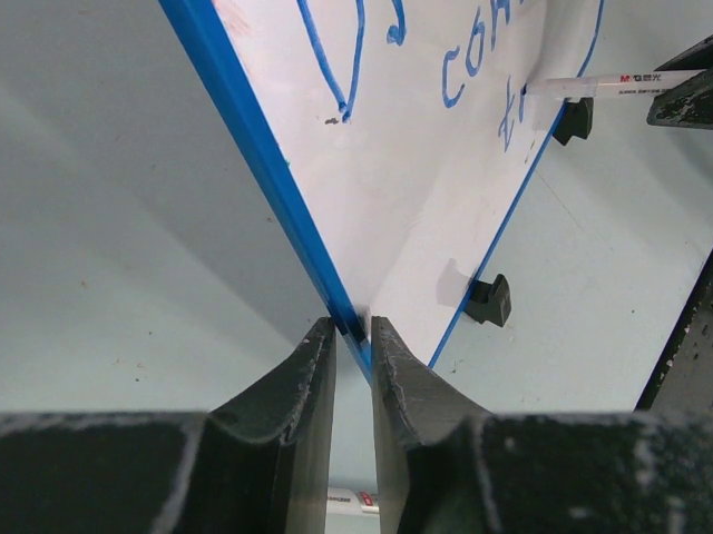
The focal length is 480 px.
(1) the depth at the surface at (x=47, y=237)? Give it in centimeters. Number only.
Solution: 20.1
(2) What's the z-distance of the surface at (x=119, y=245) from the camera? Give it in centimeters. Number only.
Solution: 21.1
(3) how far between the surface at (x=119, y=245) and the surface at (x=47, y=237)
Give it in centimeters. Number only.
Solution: 2.8
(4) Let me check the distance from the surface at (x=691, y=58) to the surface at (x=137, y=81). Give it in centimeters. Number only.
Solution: 24.9
